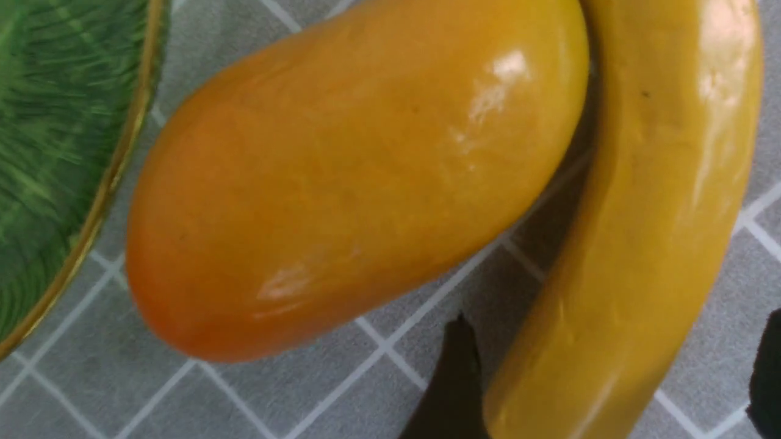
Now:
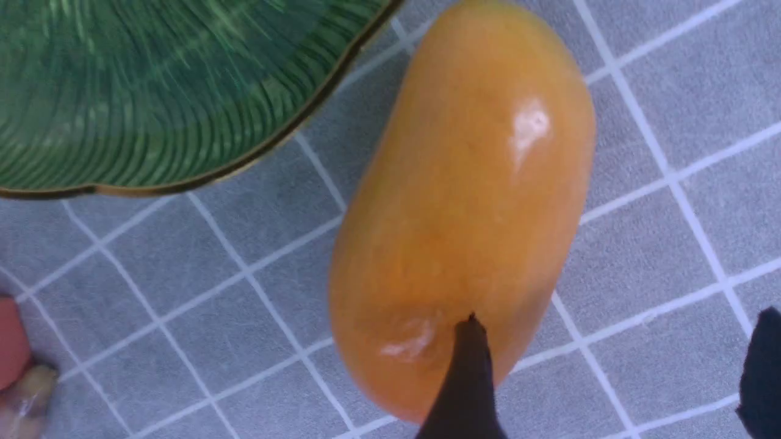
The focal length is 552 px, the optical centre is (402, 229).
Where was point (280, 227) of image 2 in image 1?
[136, 385]
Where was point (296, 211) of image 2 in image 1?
[148, 364]
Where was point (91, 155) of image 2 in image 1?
out of view
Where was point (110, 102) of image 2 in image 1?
out of view
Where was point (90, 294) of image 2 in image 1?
out of view
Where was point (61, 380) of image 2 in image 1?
out of view
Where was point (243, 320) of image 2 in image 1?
out of view
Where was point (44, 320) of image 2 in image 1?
out of view
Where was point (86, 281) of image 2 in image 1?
out of view
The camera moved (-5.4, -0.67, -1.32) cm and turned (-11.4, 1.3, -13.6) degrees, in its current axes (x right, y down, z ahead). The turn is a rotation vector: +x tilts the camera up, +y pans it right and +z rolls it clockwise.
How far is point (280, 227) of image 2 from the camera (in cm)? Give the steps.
Match in image 1: (136, 385)
Lens distortion: small
Without the rotation = (136, 385) rotated by (11.4, -1.3, 13.6) degrees = (111, 207)
Disparity in x = 111 - 280 = -169 px
Pixels from centre = 111 - 402 = -291 px
Depth = (focal length * move right - pixels from centre * move ahead) / disparity = (552 * (-5.4) - (-291) * (-1.32)) / (-169) = (-2980.8 - 384.12) / (-169) = -3364.92 / (-169) = 19.9 cm
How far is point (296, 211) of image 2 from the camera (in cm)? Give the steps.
Match in image 1: (148, 364)
Lens distortion: small
Without the rotation = (148, 364) rotated by (11.4, -1.3, 13.6) degrees = (126, 190)
Disparity in x = 126 - 296 = -170 px
Pixels from centre = 126 - 402 = -276 px
Depth = (focal length * move right - pixels from centre * move ahead) / disparity = (552 * (-5.4) - (-276) * (-1.32)) / (-170) = (-2980.8 - 364.32) / (-170) = -3345.12 / (-170) = 19.7 cm
